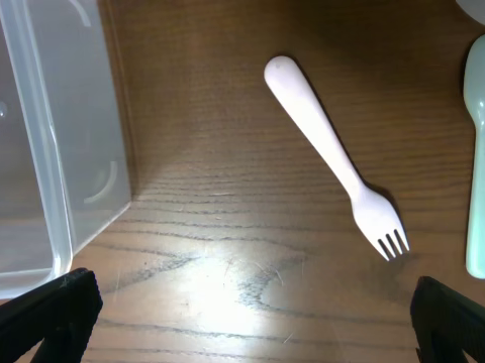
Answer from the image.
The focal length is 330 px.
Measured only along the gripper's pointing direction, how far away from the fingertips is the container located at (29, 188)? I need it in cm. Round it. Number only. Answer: 14
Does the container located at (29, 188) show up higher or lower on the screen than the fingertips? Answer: higher
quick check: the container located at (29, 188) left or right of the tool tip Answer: left
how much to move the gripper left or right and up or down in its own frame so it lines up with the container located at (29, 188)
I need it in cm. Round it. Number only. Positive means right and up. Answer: (-16, -3)
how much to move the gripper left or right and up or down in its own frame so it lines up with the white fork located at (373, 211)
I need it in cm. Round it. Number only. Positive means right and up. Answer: (8, -4)
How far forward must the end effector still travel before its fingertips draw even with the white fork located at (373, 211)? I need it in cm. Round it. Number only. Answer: 12
